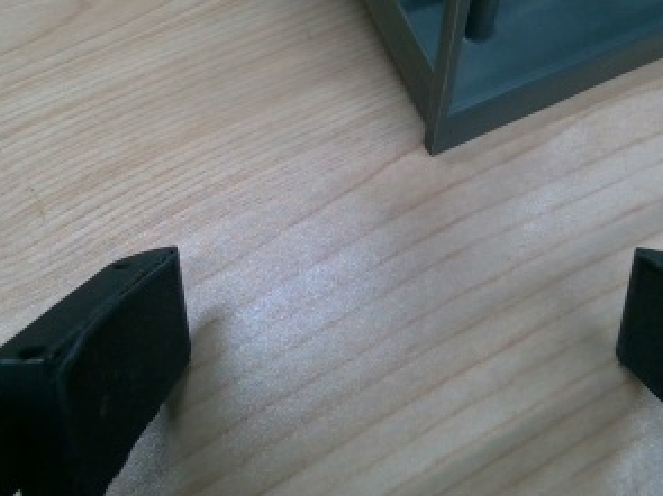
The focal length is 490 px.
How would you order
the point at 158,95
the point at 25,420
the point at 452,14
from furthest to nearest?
the point at 158,95 → the point at 452,14 → the point at 25,420

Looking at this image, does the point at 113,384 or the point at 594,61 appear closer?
the point at 113,384

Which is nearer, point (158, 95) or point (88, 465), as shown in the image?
point (88, 465)

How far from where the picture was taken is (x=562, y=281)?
0.343 ft

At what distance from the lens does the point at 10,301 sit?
108mm

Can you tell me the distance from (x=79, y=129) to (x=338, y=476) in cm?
10.5

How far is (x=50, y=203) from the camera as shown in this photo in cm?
11.8

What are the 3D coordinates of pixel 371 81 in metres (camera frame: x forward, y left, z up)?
(0.131, -0.011, 0.045)

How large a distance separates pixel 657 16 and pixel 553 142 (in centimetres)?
4.2

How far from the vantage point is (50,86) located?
0.438ft

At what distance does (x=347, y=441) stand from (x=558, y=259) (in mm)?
60

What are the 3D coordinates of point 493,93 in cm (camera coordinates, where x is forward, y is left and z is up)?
(11.0, -3.7, 3.6)

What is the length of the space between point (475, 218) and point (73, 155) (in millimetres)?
99

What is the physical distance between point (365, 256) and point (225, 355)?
3.6 cm

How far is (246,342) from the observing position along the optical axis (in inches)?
4.01

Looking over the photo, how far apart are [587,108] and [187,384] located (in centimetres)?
11.9

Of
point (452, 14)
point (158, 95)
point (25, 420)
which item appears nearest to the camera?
point (25, 420)

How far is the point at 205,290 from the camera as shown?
107 millimetres

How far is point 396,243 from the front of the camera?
110 mm

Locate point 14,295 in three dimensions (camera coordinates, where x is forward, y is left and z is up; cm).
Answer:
(10.8, 6.8, -1.0)

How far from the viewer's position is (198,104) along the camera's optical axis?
0.425 ft

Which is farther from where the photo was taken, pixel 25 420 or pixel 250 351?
pixel 250 351

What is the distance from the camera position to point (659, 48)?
12.6cm
